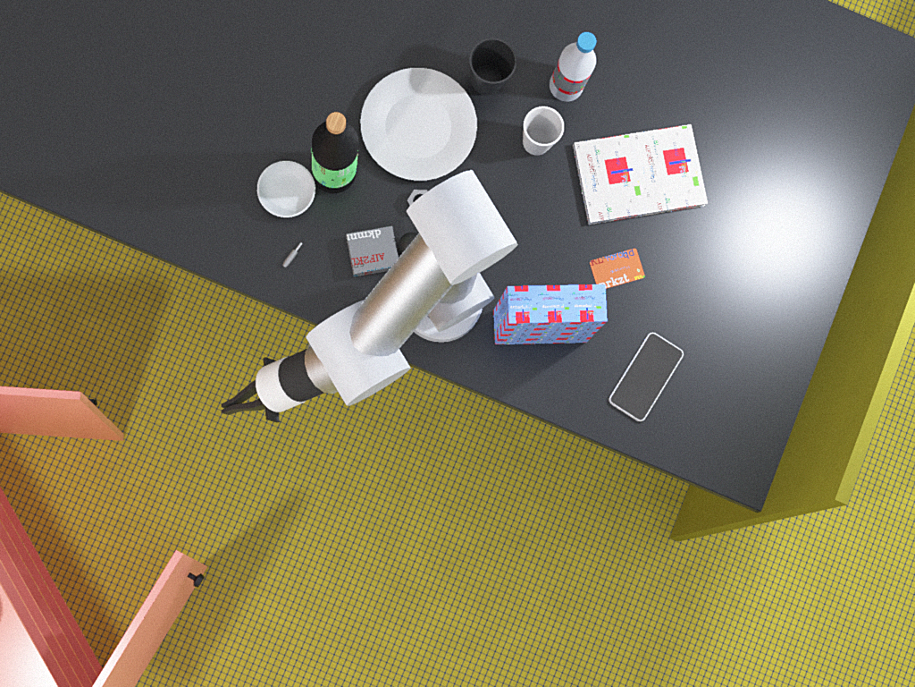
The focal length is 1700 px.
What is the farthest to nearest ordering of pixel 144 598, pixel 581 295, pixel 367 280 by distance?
pixel 144 598, pixel 367 280, pixel 581 295

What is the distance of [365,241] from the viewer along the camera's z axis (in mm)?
2882

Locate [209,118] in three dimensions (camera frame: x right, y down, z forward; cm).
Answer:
(-42.7, -38.7, 292.0)

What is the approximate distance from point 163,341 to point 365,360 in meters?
1.27

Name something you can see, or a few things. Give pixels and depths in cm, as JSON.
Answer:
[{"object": "bottle", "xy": [334, 155], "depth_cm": 271.3}, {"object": "cup", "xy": [541, 130], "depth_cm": 296.0}]

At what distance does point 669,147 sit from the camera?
9.717 ft

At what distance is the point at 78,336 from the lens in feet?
11.75

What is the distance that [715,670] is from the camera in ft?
11.75

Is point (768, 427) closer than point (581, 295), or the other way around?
point (581, 295)

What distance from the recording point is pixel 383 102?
2941 mm

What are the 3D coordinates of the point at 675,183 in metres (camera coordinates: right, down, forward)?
(0.380, -0.278, 2.952)

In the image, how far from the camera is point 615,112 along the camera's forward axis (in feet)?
9.79

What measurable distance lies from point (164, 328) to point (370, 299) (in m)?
1.29

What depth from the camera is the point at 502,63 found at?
9.644 ft

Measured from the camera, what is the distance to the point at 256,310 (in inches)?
142.58

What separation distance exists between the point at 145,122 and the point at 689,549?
1.49 metres

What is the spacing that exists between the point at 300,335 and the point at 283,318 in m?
0.05

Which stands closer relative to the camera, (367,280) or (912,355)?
(367,280)
